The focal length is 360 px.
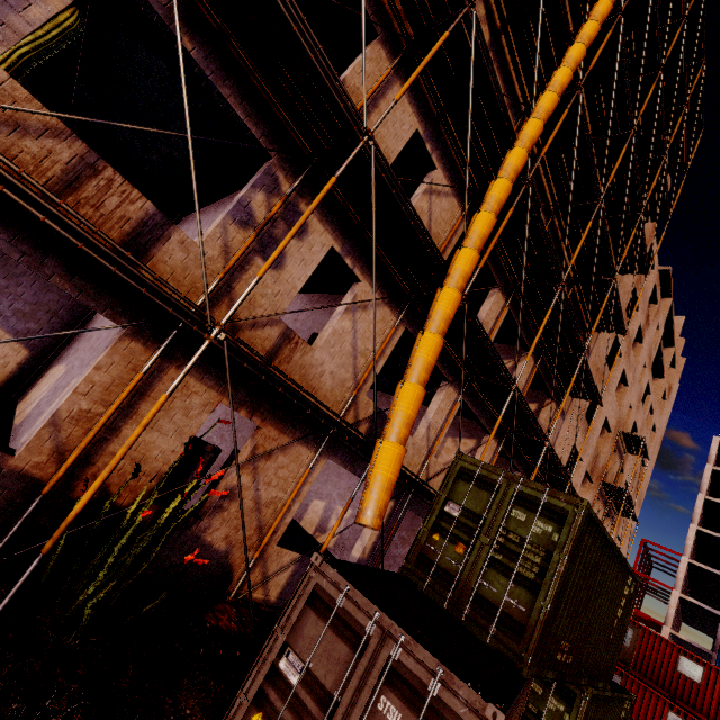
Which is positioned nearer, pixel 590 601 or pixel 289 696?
pixel 289 696

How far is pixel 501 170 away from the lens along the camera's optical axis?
765 centimetres

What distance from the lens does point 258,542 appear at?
775cm

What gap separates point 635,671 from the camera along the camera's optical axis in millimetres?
20312

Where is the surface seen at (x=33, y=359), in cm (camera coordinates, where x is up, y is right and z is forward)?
(2, -992, 1092)

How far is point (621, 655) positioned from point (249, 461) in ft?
88.0

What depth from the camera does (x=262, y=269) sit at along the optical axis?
5.05 metres

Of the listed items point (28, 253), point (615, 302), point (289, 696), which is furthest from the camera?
point (615, 302)

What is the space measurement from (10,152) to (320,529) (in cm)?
1621

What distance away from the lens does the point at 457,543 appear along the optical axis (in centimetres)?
652

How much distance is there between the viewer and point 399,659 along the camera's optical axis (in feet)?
12.1

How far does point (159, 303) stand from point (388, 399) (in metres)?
15.3

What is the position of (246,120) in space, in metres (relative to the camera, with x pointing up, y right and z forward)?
(4.17, -1.97, 6.28)

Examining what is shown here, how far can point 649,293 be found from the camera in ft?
88.2

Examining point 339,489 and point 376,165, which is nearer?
point 376,165

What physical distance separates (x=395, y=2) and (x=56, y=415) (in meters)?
10.5

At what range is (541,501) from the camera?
6.03 metres

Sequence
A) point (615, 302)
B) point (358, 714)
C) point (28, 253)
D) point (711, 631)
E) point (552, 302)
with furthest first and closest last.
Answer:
point (711, 631), point (615, 302), point (552, 302), point (28, 253), point (358, 714)

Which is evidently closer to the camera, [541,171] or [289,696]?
[289,696]

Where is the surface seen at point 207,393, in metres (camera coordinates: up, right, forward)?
(-0.60, -2.77, 6.55)

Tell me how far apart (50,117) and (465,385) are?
36.3ft

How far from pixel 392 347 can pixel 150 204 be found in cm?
608

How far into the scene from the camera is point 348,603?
4.19m
